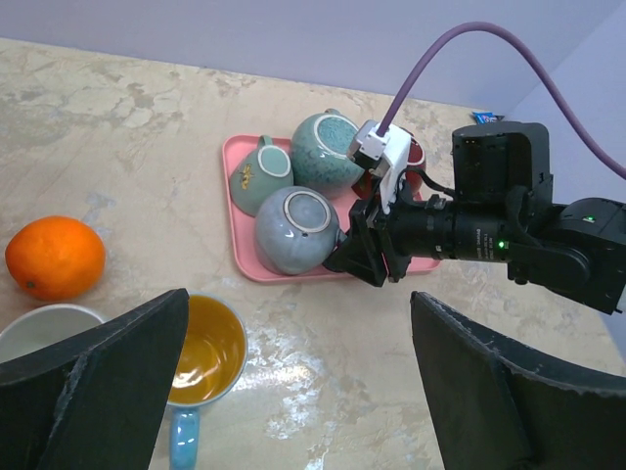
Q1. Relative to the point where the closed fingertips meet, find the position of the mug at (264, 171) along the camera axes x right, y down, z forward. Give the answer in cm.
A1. -5.6, -10.3, 30.3

